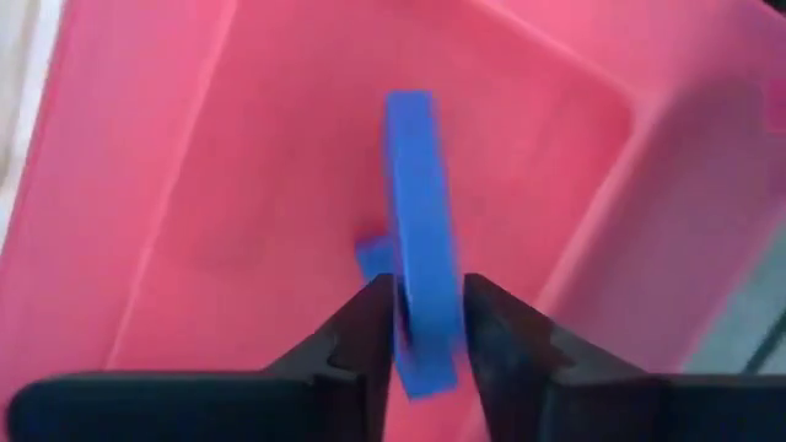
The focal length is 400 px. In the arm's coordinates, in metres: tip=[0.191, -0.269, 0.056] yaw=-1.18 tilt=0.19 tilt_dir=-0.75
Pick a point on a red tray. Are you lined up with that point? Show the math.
Red tray: pixel (186, 184)
Where the gripper would land: (432, 293)
Error right in the picture ≈ -0.083 m
Error up in the picture ≈ 0.020 m
Picture right, in the arm's axes = (cos(yaw), sin(yaw)) = (cos(-1.18), sin(-1.18)) = (0.381, -0.925)
Picture up, in the arm's axes = (-sin(yaw), cos(yaw)) = (0.925, 0.381)
Move = error right × picture right + error up × picture up = -0.083 × (0.381, -0.925) + 0.020 × (0.925, 0.381) = (-0.013, 0.084) m
Goal = tip + move = (0.191, -0.269) + (-0.013, 0.084) = (0.178, -0.185) m
Distance to move = √((-0.013)² + 0.084²) = 0.085 m
Lined up (within 0.02 m)? 0.085 ≥ 0.02, so no
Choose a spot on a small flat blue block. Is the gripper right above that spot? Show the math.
Small flat blue block: pixel (416, 233)
Where the gripper would land: (432, 293)
Error right in the picture ≈ -0.007 m
Error up in the picture ≈ 0.020 m
Picture right, in the arm's axes = (cos(yaw), sin(yaw)) = (cos(-1.18), sin(-1.18)) = (0.381, -0.925)
Picture up, in the arm's axes = (-sin(yaw), cos(yaw)) = (0.925, 0.381)
Move = error right × picture right + error up × picture up = -0.007 × (0.381, -0.925) + 0.020 × (0.925, 0.381) = (0.016, 0.014) m
Goal = tip + move = (0.191, -0.269) + (0.016, 0.014) = (0.207, -0.255) m
Distance to move = √(0.016² + 0.014²) = 0.021 m
Lined up (within 0.02 m)? 0.021 ≥ 0.02, so no
